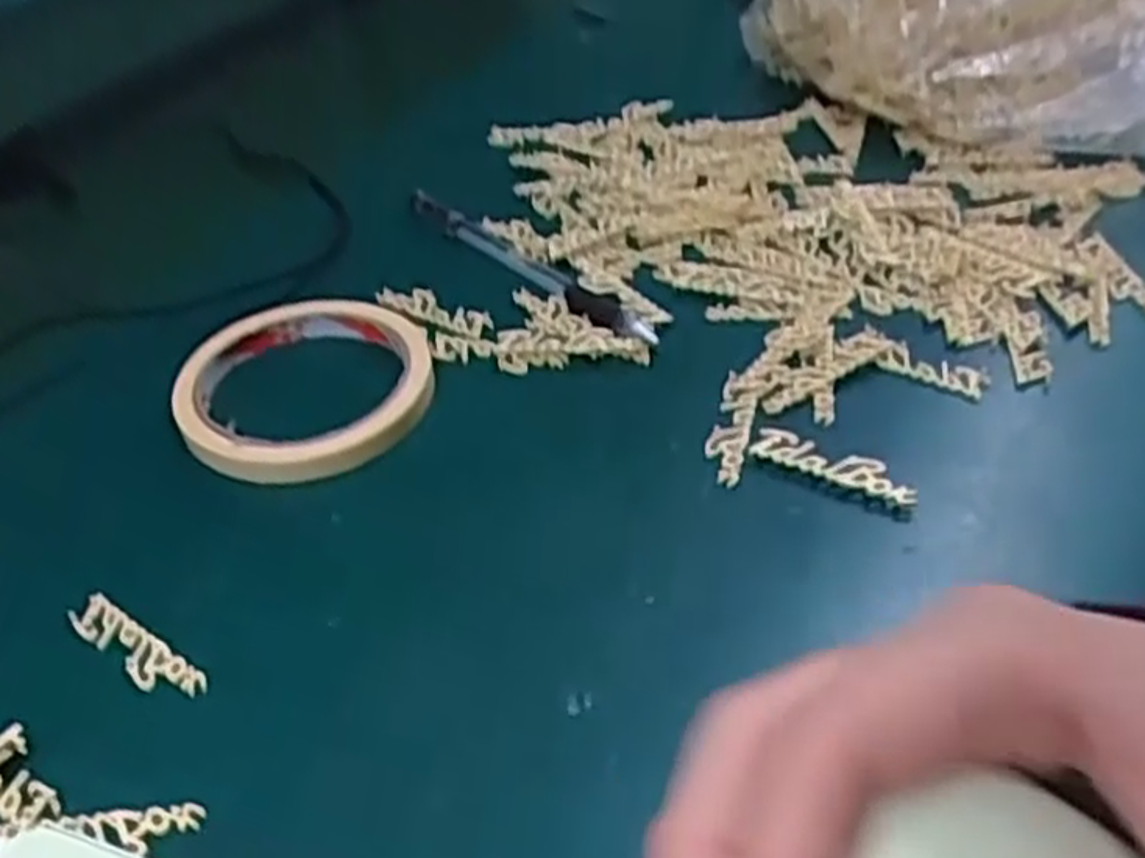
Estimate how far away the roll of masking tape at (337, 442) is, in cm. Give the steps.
Edges: (170, 395), (434, 395)
Physical span across the view ≈ 9.8 cm
Span in pixels = 434 - 170 = 264 px
Focal length ≈ 1110 px
Depth = focal length · physical span / span in pixels = 1110 · 9.8 / 264 = 41.2 cm
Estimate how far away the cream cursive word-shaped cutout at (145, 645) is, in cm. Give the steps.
Edges: (87, 598), (206, 692)
Physical span across the view ≈ 4.6 cm
Span in pixels = √((206 - 87)² + (692 - 598)²) = 152 px
Depth = focal length · physical span / span in pixels = 1110 · 4.6 / 152 = 33.6 cm
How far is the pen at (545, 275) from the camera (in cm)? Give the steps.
Edges: (411, 205), (658, 341)
Physical span across the view ≈ 11.9 cm
Span in pixels = √((658 - 411)² + (341 - 205)²) = 282 px
Depth = focal length · physical span / span in pixels = 1110 · 11.9 / 282 = 46.8 cm
